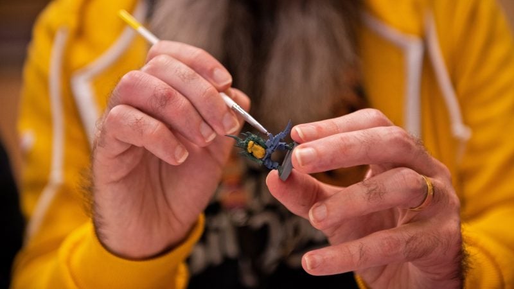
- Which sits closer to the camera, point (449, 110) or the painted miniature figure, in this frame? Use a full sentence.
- Of point (449, 110) and the painted miniature figure, the lower depth value goes to the painted miniature figure.
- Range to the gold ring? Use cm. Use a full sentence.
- In camera coordinates, the gold ring has a depth of 42.2 centimeters.
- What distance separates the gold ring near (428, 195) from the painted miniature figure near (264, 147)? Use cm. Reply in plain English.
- Straight-line distance, the gold ring near (428, 195) to the painted miniature figure near (264, 147): 8.5 centimeters.
